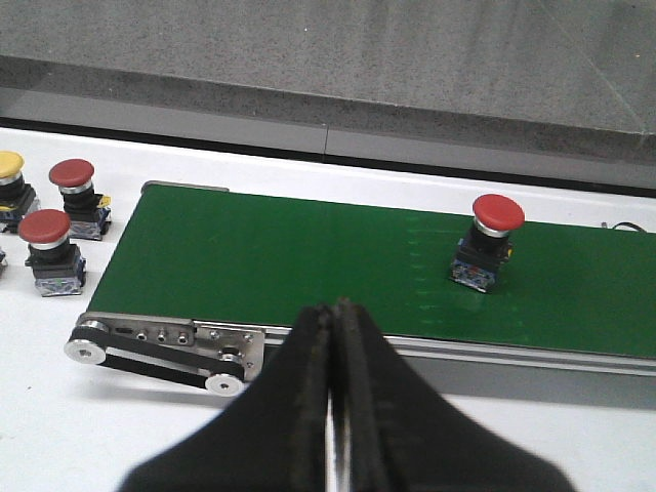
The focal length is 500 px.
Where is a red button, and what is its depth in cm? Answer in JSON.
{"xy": [497, 212], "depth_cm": 38.2}
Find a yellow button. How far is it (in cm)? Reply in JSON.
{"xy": [10, 159], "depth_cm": 46.4}
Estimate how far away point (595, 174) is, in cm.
64.0
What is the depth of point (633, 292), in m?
0.429
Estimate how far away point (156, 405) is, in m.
0.384
